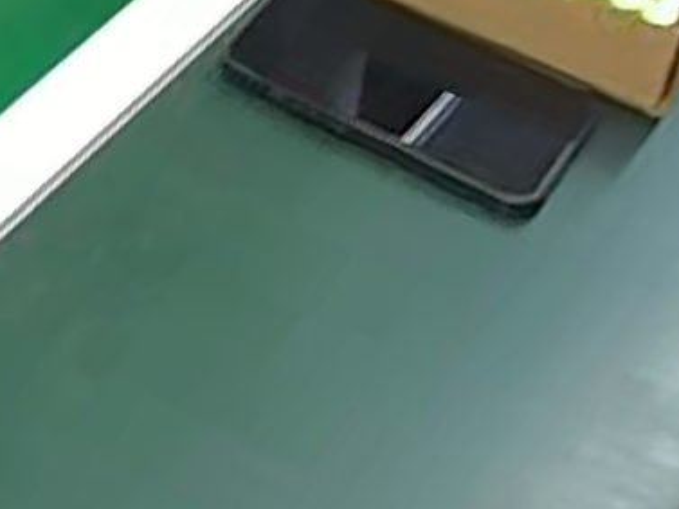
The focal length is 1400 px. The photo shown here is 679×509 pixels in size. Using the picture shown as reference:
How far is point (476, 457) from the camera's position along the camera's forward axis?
51.0 centimetres

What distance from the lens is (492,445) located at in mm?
512

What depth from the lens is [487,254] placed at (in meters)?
0.559

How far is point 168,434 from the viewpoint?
50.1cm

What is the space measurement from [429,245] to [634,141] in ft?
0.344

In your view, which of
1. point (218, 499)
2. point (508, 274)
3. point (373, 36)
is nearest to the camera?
point (218, 499)

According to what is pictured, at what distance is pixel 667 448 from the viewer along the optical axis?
1.680 ft

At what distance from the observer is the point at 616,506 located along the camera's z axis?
497 millimetres

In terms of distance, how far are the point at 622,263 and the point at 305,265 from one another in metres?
0.123

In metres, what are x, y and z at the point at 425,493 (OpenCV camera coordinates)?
(0.030, 0.083, 0.501)

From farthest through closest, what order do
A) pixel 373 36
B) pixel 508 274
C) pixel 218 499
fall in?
1. pixel 373 36
2. pixel 508 274
3. pixel 218 499

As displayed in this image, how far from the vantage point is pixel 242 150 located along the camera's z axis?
56.6cm

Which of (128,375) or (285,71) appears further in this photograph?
(285,71)

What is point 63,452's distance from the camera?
486 mm

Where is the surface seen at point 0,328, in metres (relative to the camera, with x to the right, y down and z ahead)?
(-0.123, 0.027, 0.504)

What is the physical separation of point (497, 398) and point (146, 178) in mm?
159

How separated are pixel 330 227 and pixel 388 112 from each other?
0.110 m

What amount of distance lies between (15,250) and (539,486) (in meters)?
0.208

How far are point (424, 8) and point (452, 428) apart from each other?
19.7 centimetres

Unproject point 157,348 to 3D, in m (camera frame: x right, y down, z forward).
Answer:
(-0.067, 0.035, 0.519)

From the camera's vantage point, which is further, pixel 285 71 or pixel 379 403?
pixel 285 71

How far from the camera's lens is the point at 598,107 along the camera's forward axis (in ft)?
1.967

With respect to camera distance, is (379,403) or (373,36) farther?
(373,36)
